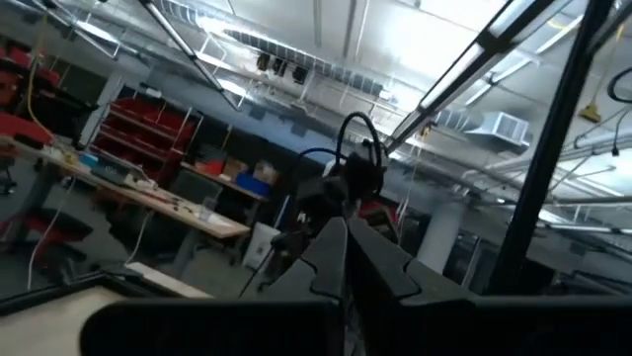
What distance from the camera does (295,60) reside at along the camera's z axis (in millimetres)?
3492

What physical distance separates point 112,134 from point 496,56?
4.377 metres

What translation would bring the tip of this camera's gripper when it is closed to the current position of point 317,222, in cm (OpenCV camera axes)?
(-1.1, 3.8, 33.4)

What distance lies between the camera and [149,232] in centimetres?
234.5

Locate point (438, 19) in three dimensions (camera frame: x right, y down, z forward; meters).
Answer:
(0.912, -1.216, 2.391)

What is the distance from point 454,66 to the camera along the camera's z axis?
2014mm

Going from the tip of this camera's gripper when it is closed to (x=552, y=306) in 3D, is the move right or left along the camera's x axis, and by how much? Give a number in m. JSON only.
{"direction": "right", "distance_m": 0.016}

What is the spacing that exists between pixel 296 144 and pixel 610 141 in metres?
3.292

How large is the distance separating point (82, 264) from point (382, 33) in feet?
10.344

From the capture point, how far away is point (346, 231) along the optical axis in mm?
92

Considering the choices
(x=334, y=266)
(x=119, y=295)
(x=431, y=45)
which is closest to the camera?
(x=334, y=266)

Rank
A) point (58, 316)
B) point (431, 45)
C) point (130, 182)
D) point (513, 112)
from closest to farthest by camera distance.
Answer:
point (58, 316) < point (130, 182) < point (431, 45) < point (513, 112)

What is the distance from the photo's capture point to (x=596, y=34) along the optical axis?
2.030ft

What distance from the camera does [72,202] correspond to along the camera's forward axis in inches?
127.50

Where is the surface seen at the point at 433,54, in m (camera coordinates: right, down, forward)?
(1.000, -1.093, 2.763)

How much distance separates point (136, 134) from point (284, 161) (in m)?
1.959

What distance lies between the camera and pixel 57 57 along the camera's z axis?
4.489 metres

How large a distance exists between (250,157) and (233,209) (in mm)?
930

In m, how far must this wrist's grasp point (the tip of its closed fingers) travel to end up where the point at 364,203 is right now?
0.376

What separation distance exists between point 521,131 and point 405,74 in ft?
4.006

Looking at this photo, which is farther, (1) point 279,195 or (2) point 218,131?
(2) point 218,131

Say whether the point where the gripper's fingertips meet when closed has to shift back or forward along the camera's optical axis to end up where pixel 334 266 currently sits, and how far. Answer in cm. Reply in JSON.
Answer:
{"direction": "back", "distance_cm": 3.9}

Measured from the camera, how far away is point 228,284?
9.936 ft

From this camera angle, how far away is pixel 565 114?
0.609 m

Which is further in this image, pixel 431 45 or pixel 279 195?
pixel 279 195

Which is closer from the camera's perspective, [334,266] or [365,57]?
[334,266]

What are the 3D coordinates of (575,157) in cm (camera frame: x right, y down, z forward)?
(254.6, -22.9, 313.0)
